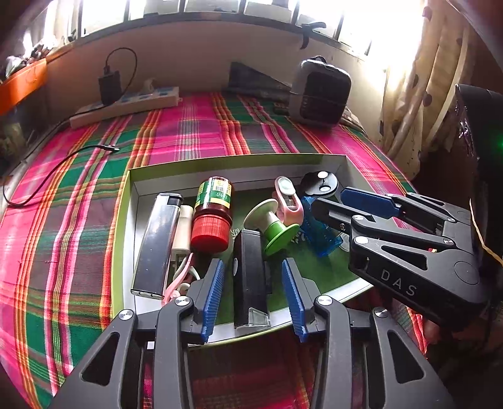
<question>Is it untrue that the pink clip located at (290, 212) is not left of the red-capped bottle located at (212, 209)?</question>
<answer>No.</answer>
<question>When shrinking the frame from the right edge only, which survives the crop longest, the pink clip or the red-capped bottle located at (212, 209)?</question>
<answer>The red-capped bottle.</answer>
